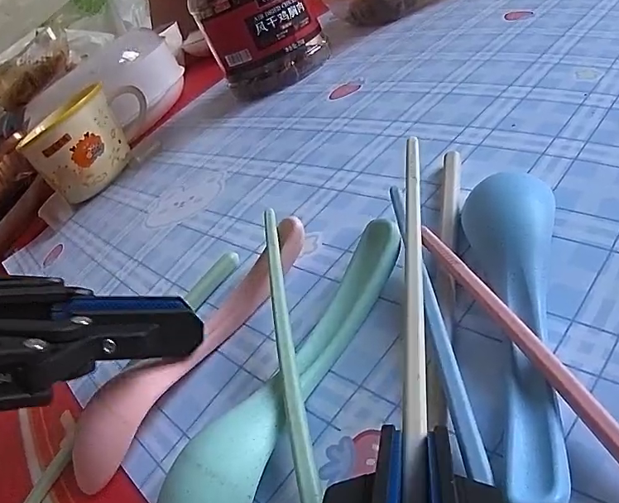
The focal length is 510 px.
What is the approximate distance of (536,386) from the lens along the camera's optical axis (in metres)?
0.13

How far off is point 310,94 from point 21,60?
346mm

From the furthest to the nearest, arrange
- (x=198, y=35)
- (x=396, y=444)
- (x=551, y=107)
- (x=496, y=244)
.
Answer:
(x=198, y=35)
(x=551, y=107)
(x=496, y=244)
(x=396, y=444)

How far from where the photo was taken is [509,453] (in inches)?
4.37

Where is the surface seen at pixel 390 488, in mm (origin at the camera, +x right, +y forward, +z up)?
(15, 91, -46)

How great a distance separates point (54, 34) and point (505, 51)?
1.532 feet

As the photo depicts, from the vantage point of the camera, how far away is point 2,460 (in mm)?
230

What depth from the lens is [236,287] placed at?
23.6 cm

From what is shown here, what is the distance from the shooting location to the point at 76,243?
390 mm

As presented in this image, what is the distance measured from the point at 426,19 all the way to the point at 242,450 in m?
0.42

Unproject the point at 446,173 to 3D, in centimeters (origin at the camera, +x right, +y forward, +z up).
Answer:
(6.0, 22.0, 3.6)

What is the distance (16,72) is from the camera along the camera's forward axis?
1.546ft

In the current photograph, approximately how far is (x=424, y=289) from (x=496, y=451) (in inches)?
2.38

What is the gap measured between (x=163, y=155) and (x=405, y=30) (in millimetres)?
243

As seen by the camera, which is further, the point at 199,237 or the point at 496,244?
the point at 199,237

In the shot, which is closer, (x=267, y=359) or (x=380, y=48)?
(x=267, y=359)

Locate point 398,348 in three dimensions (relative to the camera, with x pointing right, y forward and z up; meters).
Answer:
(0.030, 0.167, -0.033)

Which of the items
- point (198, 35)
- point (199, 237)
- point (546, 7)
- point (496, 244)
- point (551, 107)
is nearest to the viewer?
point (496, 244)

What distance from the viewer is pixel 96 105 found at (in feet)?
1.38

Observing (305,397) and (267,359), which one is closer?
(305,397)

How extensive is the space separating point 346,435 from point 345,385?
1.9 centimetres

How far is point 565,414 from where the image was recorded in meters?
0.12

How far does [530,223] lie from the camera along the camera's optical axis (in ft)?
0.52
